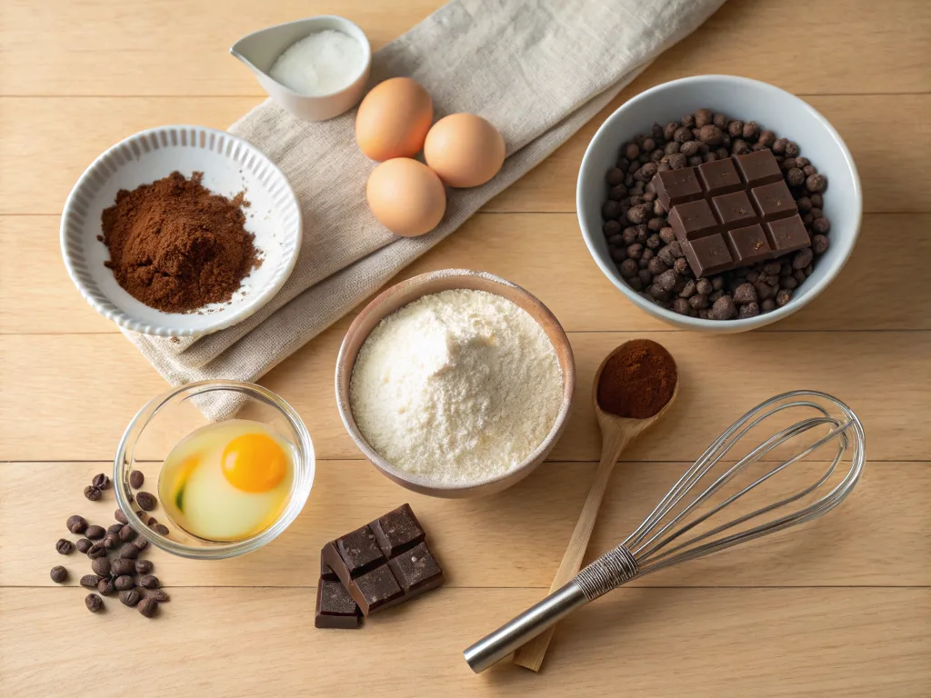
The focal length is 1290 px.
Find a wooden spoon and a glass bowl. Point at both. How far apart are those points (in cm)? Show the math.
Wooden spoon: at (593, 502), depth ≈ 76.6 cm
Glass bowl: at (176, 427), depth ≈ 78.3 cm
Gap in the image plane ≈ 25.5 cm
Depth gap = 78.3 - 76.6 = 1.7 cm
Total distance = √(gap in the image plane² + depth gap²) = √(25.5² + 1.7²) = 25.6 cm
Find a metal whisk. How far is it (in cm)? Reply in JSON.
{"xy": [698, 510], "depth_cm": 77.7}
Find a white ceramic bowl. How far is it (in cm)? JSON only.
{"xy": [743, 109], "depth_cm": 79.7}
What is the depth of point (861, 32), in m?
0.846
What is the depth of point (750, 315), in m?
0.760
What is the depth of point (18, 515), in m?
0.778
